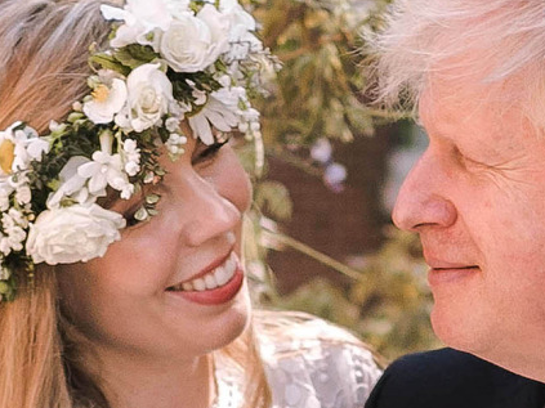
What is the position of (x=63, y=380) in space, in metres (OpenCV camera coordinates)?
(-0.44, 0.38, 2.64)

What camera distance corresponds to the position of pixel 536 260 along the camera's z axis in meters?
2.03

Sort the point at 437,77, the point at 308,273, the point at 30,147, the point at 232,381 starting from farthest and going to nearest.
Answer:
the point at 308,273, the point at 232,381, the point at 30,147, the point at 437,77

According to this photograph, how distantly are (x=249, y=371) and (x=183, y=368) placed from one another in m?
0.21

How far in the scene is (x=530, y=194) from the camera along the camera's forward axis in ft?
6.65

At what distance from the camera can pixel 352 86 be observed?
3.60m

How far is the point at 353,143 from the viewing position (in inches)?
341

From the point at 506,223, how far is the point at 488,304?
14 centimetres

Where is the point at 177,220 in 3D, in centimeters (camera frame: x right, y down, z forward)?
(-20, 4, 259)

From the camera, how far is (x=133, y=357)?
9.11 ft

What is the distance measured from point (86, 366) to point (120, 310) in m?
0.20

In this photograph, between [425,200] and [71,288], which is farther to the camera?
[71,288]

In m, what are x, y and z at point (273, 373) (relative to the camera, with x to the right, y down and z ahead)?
(0.00, 0.42, 3.06)

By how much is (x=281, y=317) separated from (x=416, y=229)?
1269 mm

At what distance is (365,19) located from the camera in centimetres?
325

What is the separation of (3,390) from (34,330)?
0.14 m

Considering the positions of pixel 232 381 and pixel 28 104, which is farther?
pixel 232 381

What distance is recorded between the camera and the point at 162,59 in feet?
8.38

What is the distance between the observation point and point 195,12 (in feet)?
8.70

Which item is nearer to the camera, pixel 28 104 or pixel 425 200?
pixel 425 200

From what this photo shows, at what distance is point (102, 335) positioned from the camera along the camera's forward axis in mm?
2724

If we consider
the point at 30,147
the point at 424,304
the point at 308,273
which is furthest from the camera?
the point at 308,273

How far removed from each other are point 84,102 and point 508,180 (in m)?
0.95
